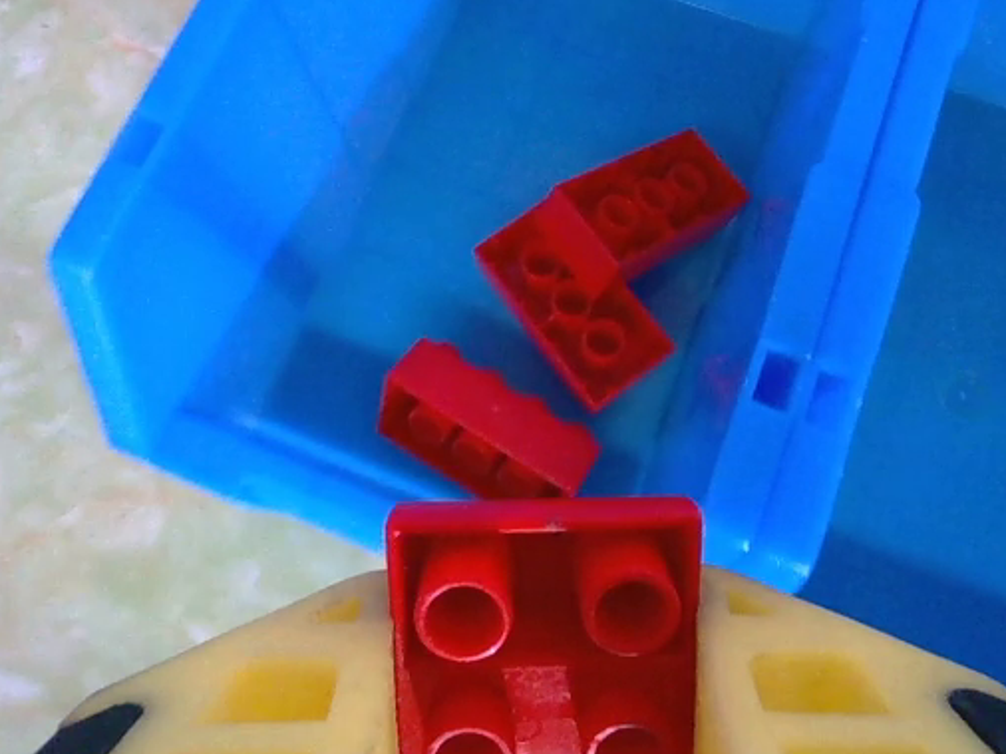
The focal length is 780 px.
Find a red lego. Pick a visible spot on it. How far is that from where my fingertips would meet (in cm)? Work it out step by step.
Where the fingertips would meet: pixel (543, 611), depth ≈ 9.3 cm
Red lego: pixel (543, 615), depth ≈ 7.7 cm
Ahead = object depth - fingertip depth = 7.7 - 9.3 = -1.6 cm
Right of the fingertips ≈ 0.0 cm
Down from the fingertips ≈ -0.6 cm
Straight-line distance = sqrt(ahead^2 + right^2 + down^2) = sqrt((-1.6)^2 + 0.0^2 + (-0.6)^2) = 1.7 cm
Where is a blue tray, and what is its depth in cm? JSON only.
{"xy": [993, 536], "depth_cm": 24.3}
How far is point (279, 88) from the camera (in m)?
0.201
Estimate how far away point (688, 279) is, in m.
0.265
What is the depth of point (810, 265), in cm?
15.4
